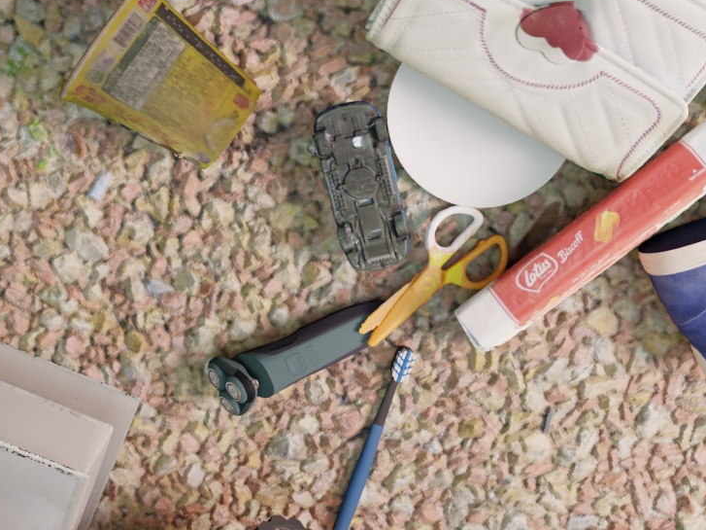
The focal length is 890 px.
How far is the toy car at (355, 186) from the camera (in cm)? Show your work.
Opposite edges: (342, 103), (379, 268)
Physical size across the view ~ 12.0 cm
Size in the image = sqrt((379 - 342)**2 + (268 - 103)**2) = 169 px
Depth = focal length * physical size / size in the image = 890 * 12.0 / 169 = 63.2 cm
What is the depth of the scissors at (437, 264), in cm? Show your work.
Opposite edges: (359, 328), (507, 248)
Physical size across the view ~ 12.2 cm
Size in the image = sqrt((507 - 359)**2 + (328 - 248)**2) = 168 px
Depth = focal length * physical size / size in the image = 890 * 12.2 / 168 = 64.6 cm
